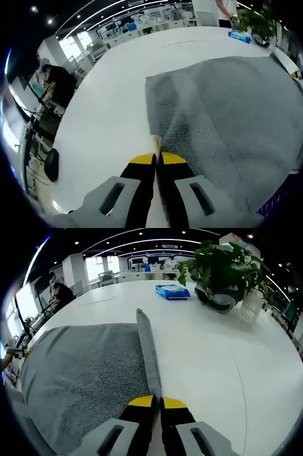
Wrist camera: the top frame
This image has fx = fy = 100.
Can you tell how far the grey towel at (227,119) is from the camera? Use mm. approx. 123 millimetres
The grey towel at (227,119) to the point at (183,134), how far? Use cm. approx. 7.3 centimetres
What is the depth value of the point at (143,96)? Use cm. approx. 21.1 centimetres
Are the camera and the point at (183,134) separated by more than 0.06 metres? yes
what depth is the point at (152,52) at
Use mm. approx. 377 millimetres
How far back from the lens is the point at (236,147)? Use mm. approx. 96 millimetres
